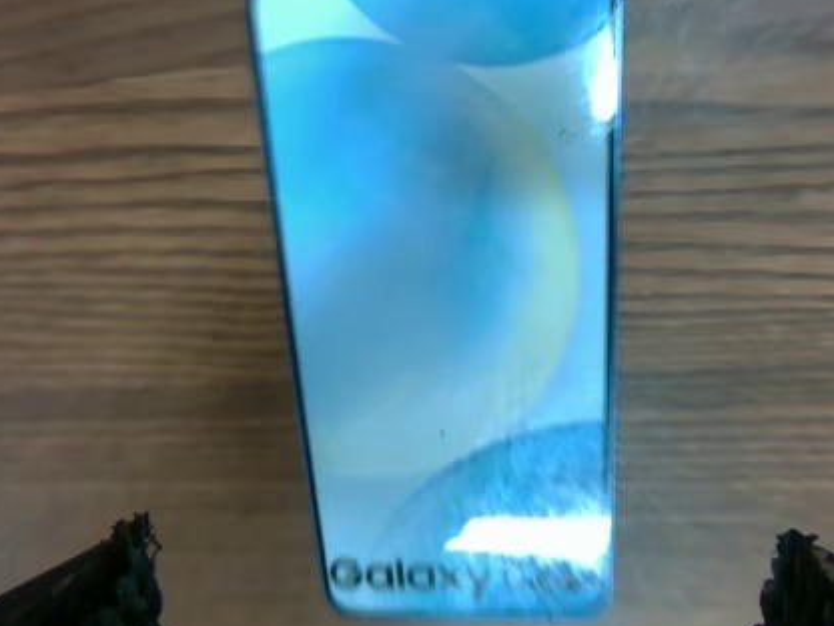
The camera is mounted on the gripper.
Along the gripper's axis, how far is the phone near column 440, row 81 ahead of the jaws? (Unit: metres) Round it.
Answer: Roughly 0.07 m ahead of the tips.
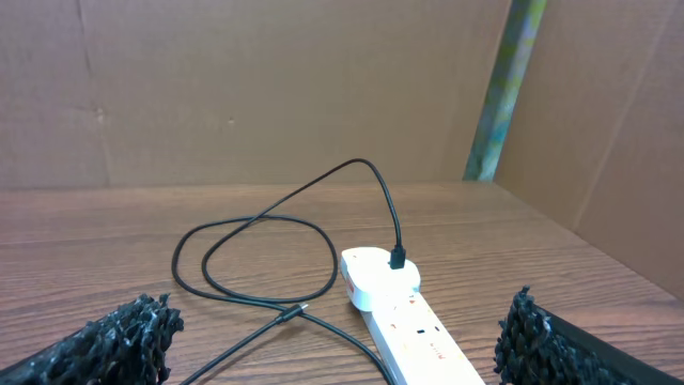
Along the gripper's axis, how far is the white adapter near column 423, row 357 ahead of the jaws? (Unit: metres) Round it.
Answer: Roughly 0.13 m ahead of the tips.
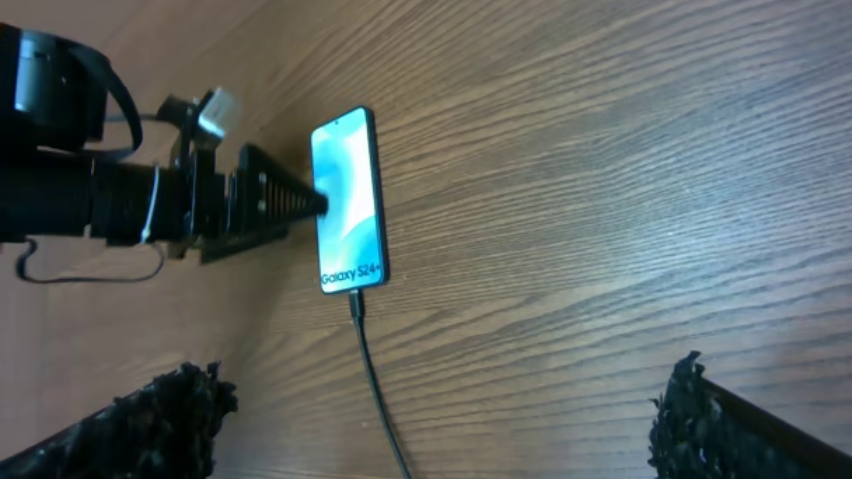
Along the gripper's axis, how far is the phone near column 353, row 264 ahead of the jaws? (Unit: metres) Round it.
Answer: Roughly 0.26 m ahead of the tips.
